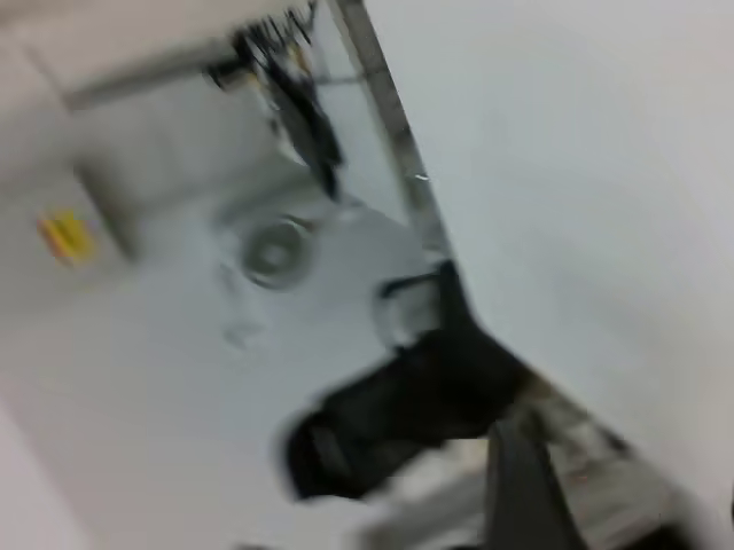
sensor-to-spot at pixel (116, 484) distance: 3.0 m
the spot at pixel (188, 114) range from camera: 3.0 m
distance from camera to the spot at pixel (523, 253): 0.6 m
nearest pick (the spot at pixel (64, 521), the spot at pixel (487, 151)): the spot at pixel (487, 151)
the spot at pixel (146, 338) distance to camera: 3.0 m
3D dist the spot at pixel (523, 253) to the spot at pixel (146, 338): 2.7 m
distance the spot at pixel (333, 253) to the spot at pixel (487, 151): 2.5 m
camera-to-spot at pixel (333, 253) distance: 3.1 m
